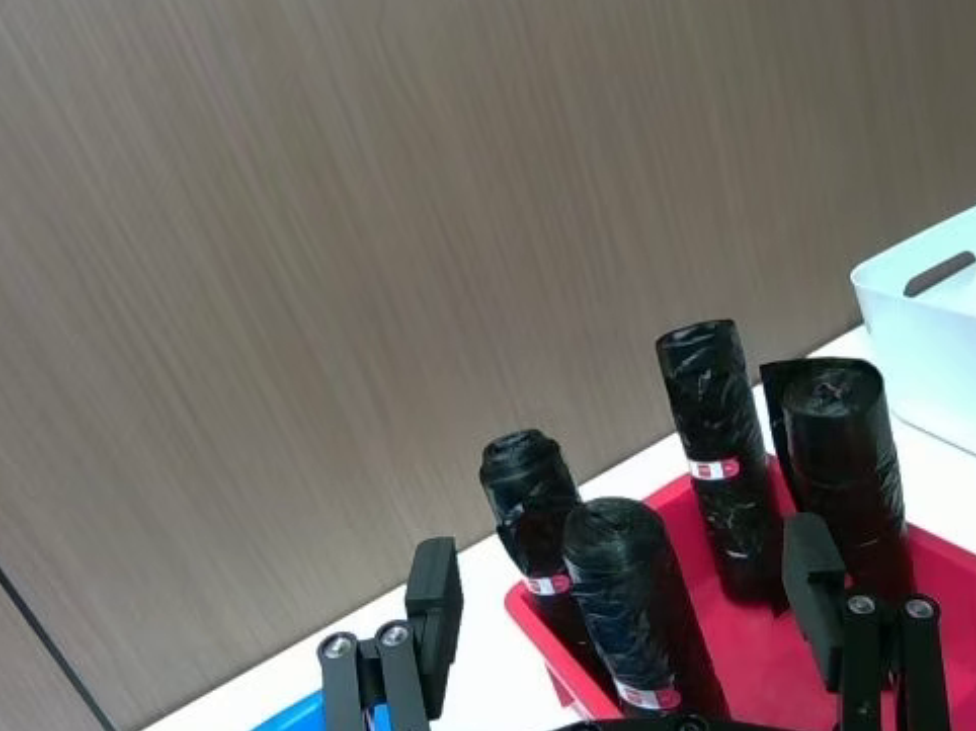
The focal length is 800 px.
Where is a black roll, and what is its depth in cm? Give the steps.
Pixel: (628, 586)
Opposite edges: (589, 633), (689, 598)
Size in pixels = sqrt((689 - 589)**2 + (633 - 598)**2) = 106 px
Real size ~ 4.1 cm
Depth = focal length * real size / size in pixels = 800 * 4.1 / 106 = 30.9 cm
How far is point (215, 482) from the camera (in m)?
0.517
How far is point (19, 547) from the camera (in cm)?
47.3
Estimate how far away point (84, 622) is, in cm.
49.5
